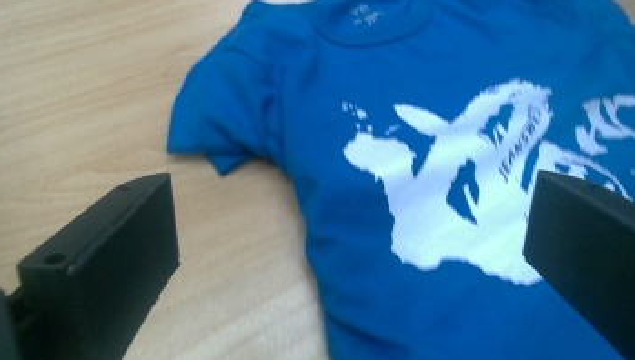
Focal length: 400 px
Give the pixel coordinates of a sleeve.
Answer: x=219, y=115
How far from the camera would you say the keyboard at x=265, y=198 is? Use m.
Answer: No keyboard in view
